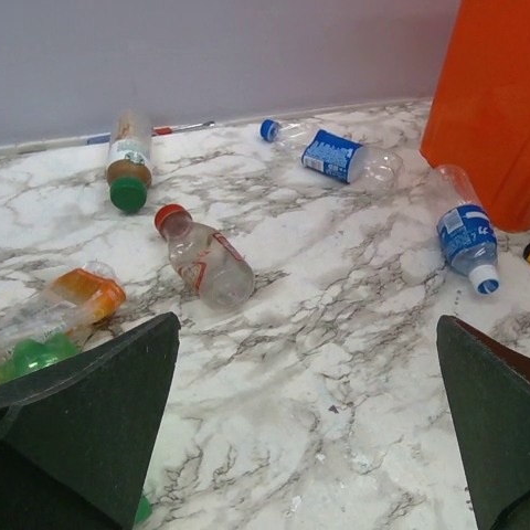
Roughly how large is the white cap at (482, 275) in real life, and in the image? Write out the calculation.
Real span ≈ 3.3 cm
Opposite edges: (478, 266), (491, 291)
Apparent span = √((491 − 478)² + (291 − 266)²) = 28 px
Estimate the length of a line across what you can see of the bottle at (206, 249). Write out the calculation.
Real span ≈ 5.9 cm
Opposite edges: (181, 275), (222, 235)
Apparent span = √((222 − 181)² + (275 − 235)²) = 57 px
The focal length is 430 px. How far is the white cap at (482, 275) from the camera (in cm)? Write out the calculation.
Depth = focal length × real span / apparent span = 430 × 3.3 / 28 = 50.7 cm
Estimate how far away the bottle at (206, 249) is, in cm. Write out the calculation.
Depth = focal length × real span / apparent span = 430 × 5.9 / 57 = 44.5 cm
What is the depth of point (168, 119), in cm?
68.1
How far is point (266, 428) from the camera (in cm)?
37.9
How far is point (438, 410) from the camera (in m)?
0.417
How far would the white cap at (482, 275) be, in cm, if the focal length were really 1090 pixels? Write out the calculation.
Depth = focal length × real span / apparent span = 1090 × 3.3 / 28 = 128.5 cm
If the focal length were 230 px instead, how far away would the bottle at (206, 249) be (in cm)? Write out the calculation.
Depth = focal length × real span / apparent span = 230 × 5.9 / 57 = 23.8 cm
